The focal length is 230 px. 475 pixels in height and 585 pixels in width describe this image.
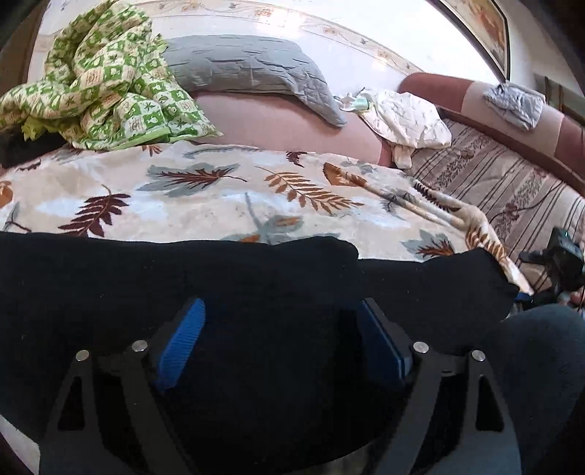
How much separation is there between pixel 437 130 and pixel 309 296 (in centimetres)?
83.1

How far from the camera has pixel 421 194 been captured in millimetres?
522

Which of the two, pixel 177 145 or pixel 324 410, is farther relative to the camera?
pixel 177 145

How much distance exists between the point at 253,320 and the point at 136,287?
0.232ft

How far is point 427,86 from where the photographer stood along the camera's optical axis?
686 mm

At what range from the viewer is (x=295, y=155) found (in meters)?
0.521

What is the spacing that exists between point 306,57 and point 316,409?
29.88 inches

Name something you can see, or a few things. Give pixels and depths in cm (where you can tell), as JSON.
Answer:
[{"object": "leaf-print blanket", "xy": [204, 190], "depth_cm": 26.3}, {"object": "green patterned quilt", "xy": [102, 73]}]

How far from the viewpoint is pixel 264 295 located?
0.127 m

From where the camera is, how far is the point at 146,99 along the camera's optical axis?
36.1 cm

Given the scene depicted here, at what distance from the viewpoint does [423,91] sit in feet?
2.335

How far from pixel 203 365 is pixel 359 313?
0.085 meters

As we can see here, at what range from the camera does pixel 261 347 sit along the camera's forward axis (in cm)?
10.4

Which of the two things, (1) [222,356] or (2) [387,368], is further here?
(1) [222,356]

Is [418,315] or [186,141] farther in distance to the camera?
[186,141]

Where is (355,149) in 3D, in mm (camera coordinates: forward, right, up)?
(686, 251, 300)

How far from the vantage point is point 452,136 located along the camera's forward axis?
578 mm

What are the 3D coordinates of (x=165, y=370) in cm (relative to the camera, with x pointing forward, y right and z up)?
(6.6, -4.3, -4.9)
